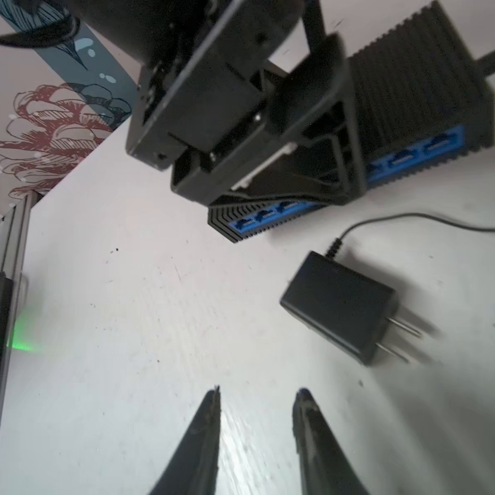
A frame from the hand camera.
If y grows downward from the top of the photo, does the black power adapter seen at column 338, row 300 have a bigger y than the switch seen at column 416, row 86?
A) no
B) yes
B

A graduated filter darkens the photo progressively toward its bottom edge. Which of the black power adapter seen at column 338, row 300 or the switch seen at column 416, row 86 gets darkened more?
A) the switch
B) the black power adapter
B

To line the switch seen at column 416, row 86 up vertically with the black power adapter seen at column 338, row 300 in the picture, must the switch seen at column 416, row 86 slide to the right?
A) no
B) yes
A

Moving the switch seen at column 416, row 86 which way, left or right, would make it less off-centre in the picture?
A) right
B) left
B

